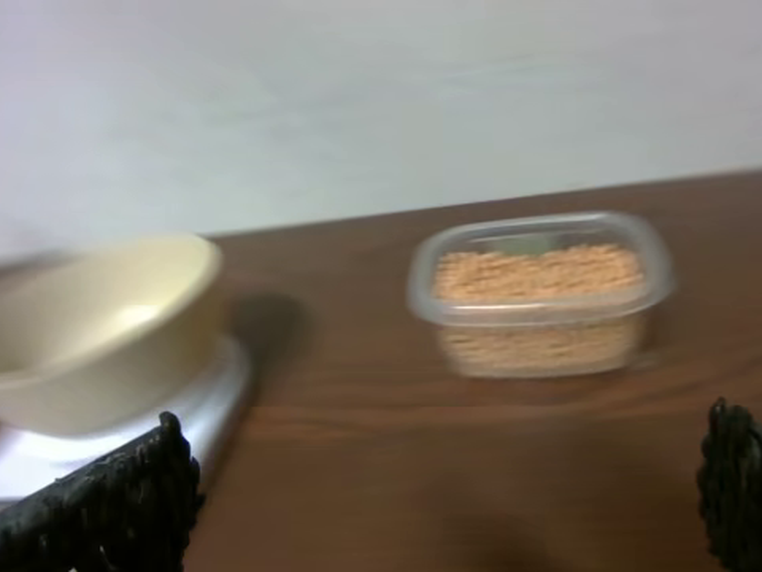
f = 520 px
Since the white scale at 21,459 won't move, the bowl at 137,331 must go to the left in the image to meet it.
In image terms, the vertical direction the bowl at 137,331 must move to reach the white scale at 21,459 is down.
